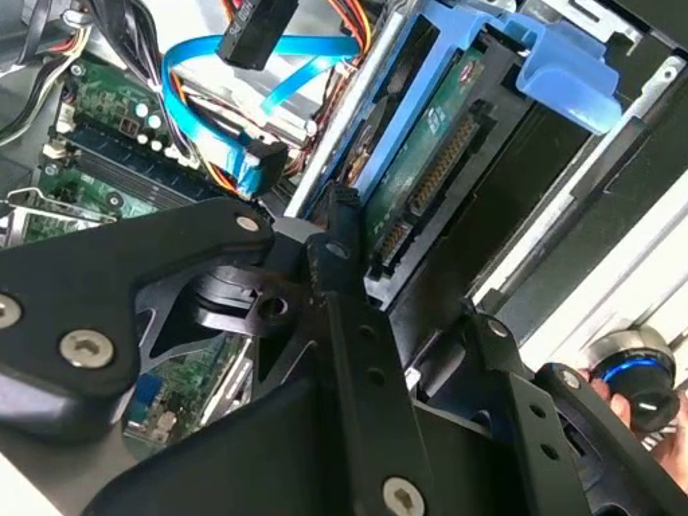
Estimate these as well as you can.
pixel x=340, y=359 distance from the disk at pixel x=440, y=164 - 0.057 m
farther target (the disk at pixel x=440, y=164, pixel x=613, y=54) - Pixel x=613, y=54
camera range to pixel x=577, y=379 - 0.118 m
